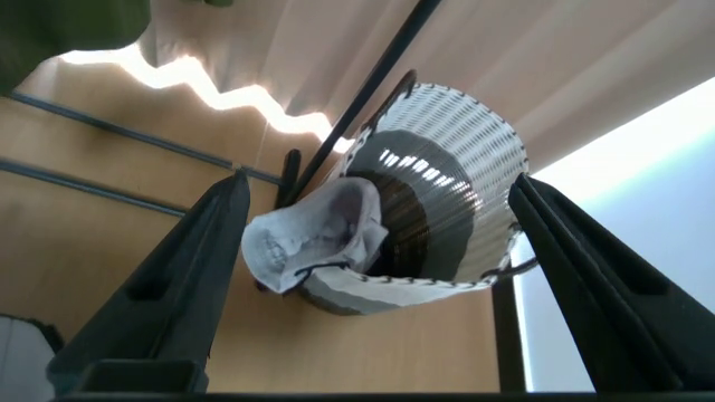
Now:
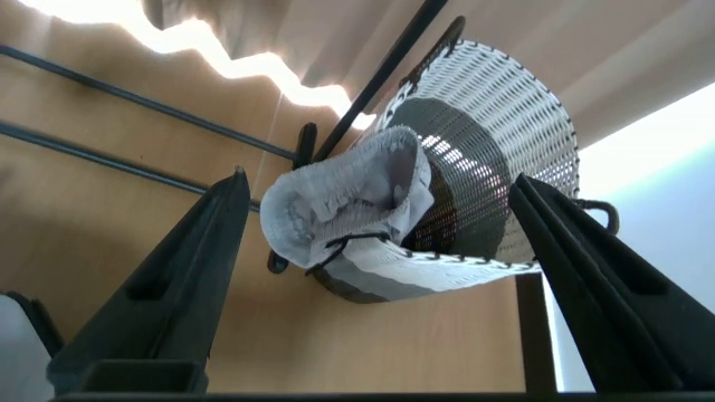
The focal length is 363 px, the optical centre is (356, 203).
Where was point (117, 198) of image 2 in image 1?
[118, 225]
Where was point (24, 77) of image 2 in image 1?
[33, 120]
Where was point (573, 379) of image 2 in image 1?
[540, 380]
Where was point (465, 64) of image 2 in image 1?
[426, 101]
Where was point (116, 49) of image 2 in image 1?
[115, 89]
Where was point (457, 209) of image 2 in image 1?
[430, 226]
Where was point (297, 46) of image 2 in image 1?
[281, 79]
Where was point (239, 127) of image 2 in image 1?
[228, 156]
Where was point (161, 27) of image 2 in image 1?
[156, 65]
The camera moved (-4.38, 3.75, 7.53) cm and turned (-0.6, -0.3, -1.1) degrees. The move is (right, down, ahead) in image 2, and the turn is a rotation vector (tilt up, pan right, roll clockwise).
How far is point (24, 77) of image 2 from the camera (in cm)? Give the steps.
In image 1: (33, 120)
Lens distortion: too large to triangulate
Depth ≈ 62.0 cm
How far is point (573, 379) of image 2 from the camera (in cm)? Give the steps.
In image 1: (540, 380)
Lens distortion: small
Corrected for the turn = (540, 380) rotated by (0.6, 0.3, 1.1) degrees = (538, 379)
Shift in x = 538 − 573 = -35 px
Pixels from centre = 538 − 356 = 182 px
Depth = (focal length × move right − pixels from centre × move ahead) ÷ shift = (363 × (-4.38) − 182 × 7.53) ÷ (-35) = (-1589.94 − 1370.46) ÷ (-35) = -2960.4 ÷ (-35) = 84.6 cm
